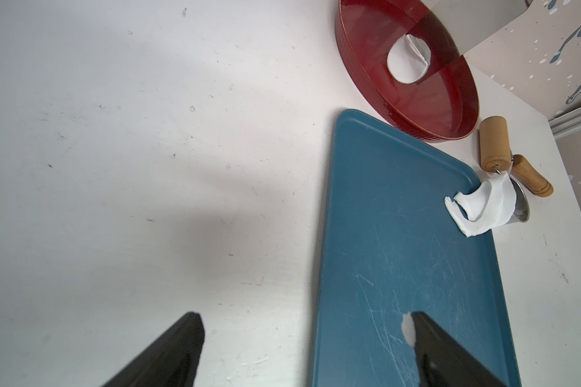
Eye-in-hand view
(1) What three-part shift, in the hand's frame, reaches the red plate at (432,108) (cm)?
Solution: Right: 21.2 centimeters / up: 3.9 centimeters / forward: 33.7 centimeters.
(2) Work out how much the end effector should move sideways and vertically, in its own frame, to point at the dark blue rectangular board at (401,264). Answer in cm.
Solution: Right: 10.2 centimeters / down: 8.5 centimeters.
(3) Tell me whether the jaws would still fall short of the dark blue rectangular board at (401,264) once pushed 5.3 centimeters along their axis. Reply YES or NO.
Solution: YES.
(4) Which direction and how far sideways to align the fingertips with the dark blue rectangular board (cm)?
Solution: Right: 10.2 centimeters.
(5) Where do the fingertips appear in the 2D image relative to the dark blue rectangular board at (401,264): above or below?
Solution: Below.
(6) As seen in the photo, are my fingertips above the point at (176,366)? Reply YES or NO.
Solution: YES.
